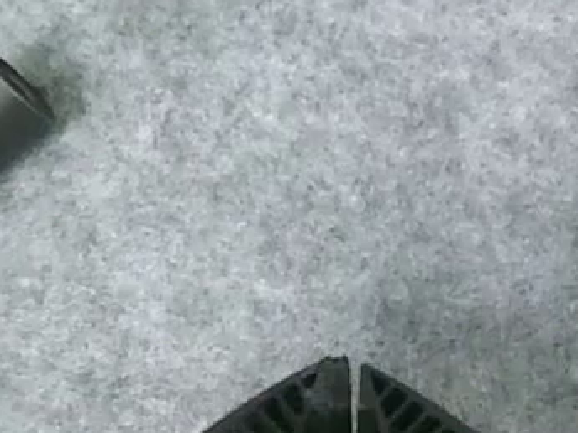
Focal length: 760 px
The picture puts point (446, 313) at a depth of 136 mm.
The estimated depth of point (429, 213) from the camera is 139 mm.
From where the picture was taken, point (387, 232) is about 140 mm away.
